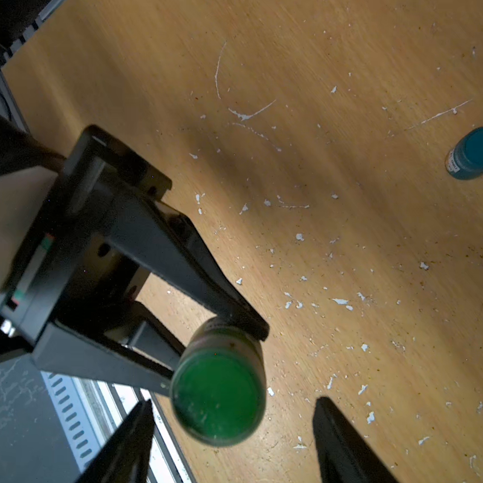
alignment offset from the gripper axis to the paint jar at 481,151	Right by 207 millimetres; up by 52 millimetres.
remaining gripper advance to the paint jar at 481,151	183 millimetres.
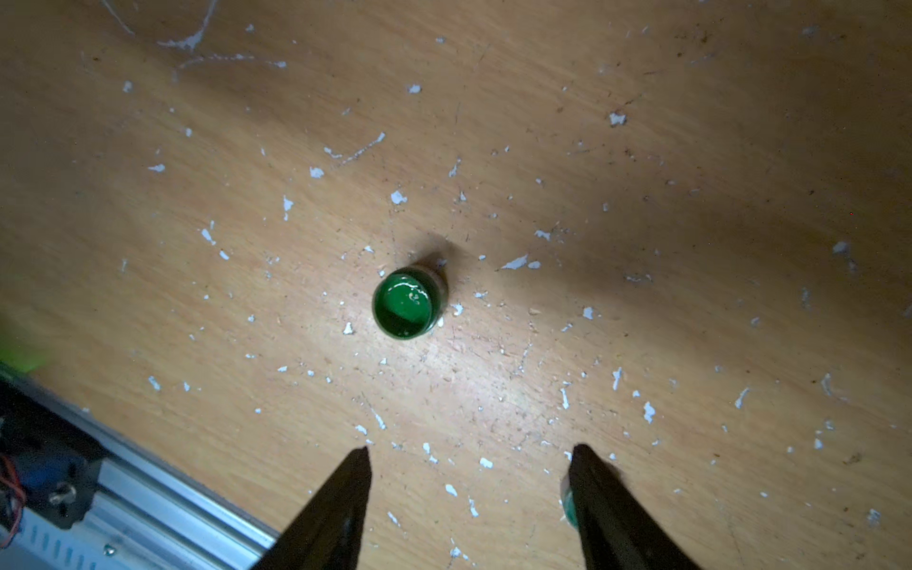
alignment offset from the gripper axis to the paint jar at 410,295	Left by 26 millimetres; up by 15 millimetres.
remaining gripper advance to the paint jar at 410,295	70 millimetres.
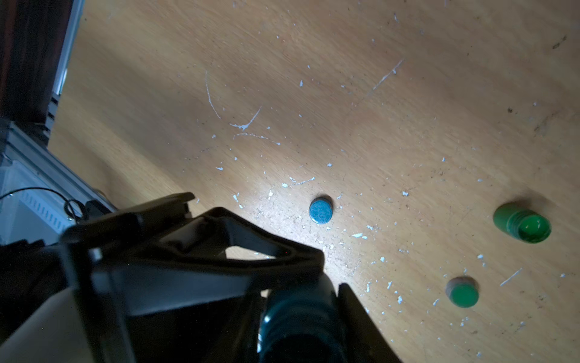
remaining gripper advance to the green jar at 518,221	114 millimetres.
